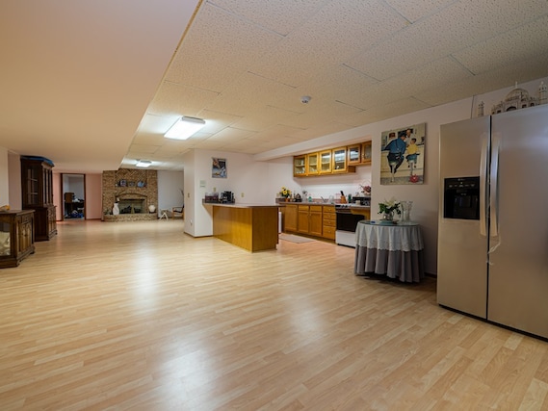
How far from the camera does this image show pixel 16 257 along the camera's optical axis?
13.5 feet

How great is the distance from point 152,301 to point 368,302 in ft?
7.60

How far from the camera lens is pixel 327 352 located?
186 centimetres

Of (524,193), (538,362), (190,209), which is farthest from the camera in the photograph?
(190,209)

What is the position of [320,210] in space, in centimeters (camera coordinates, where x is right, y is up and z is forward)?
(114, -12, 627)

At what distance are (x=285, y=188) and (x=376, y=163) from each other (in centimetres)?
368

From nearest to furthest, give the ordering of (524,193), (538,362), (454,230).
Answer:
(538,362) < (524,193) < (454,230)

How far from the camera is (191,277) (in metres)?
3.55

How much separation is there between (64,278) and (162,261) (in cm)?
130

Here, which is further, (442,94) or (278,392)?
(442,94)

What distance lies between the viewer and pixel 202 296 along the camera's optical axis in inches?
113

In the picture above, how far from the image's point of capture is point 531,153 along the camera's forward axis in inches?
80.8

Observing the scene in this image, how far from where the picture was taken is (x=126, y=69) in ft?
7.13

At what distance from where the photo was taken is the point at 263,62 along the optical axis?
2408mm

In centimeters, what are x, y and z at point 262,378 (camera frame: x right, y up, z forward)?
(-7, -109, 160)

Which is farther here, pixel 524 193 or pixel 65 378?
pixel 524 193

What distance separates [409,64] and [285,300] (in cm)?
269

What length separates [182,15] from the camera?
5.10 ft

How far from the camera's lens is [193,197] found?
6.76m

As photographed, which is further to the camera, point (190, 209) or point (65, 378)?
point (190, 209)

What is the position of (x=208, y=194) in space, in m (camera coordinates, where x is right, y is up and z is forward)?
(-1.74, 0.28, 6.80)

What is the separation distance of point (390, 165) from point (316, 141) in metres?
1.95

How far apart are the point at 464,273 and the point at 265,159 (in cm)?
569
